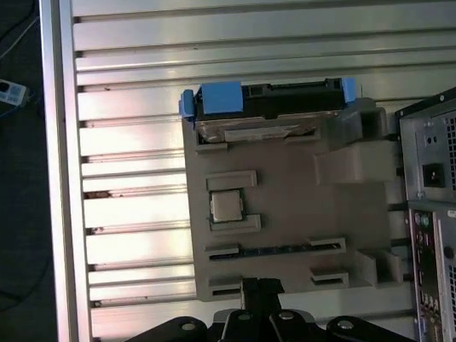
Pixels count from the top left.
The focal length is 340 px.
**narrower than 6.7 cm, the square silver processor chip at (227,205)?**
Yes

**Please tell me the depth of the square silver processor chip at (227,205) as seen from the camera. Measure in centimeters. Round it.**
36 cm

